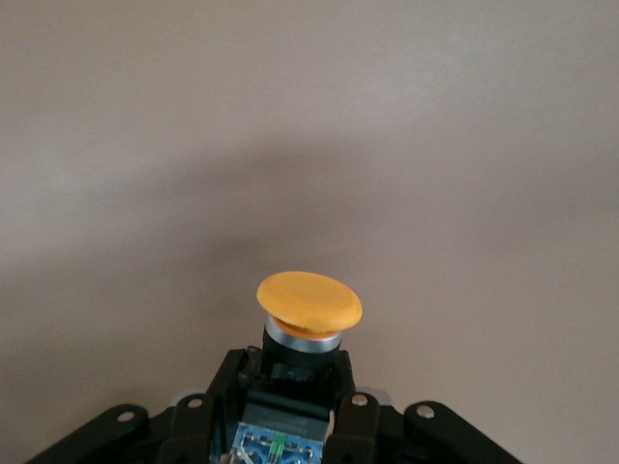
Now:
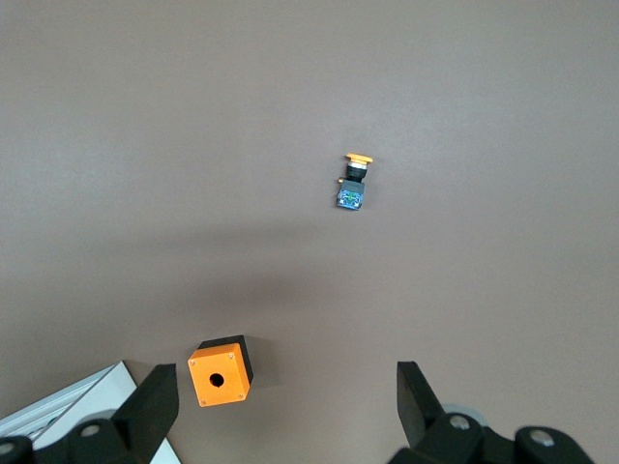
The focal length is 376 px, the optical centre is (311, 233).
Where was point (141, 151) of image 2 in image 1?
[79, 217]
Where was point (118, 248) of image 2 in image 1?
[83, 355]
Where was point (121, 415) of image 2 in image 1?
on the gripper
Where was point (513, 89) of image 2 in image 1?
out of view
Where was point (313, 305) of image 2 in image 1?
hidden
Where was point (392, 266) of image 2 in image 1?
[486, 331]
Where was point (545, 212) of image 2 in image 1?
out of view
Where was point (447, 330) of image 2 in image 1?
[576, 407]
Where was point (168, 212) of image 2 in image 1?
[140, 298]
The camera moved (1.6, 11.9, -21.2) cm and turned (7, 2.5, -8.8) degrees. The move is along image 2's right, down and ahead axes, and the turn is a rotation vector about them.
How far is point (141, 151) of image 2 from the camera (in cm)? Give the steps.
Same point in image 1: (79, 217)
Lens distortion: small
Without the rotation = (79, 217) rotated by (-7, -2.5, 8.8) degrees = (58, 225)
Disparity in x = 58 - 141 = -83 px
Pixels from centre = 58 - 311 = -253 px
Depth = (focal length * move right - pixels from centre * move ahead) / disparity = (376 * 1.6 - (-253) * (-21.2)) / (-83) = (601.6 - 5363.6) / (-83) = -4762 / (-83) = 57.4 cm
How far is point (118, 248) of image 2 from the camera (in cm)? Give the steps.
Same point in image 1: (83, 355)
Lens distortion: small
Without the rotation = (83, 355) rotated by (-7, -2.5, 8.8) degrees = (28, 371)
Disparity in y = 371 - 248 = 123 px
Pixels from centre = 371 - 233 = 138 px
Depth = (focal length * move down - pixels from centre * move ahead) / disparity = (376 * 11.9 - 138 * (-21.2)) / 123 = (4474.4 - (-2925.6)) / 123 = 7400 / 123 = 60.2 cm
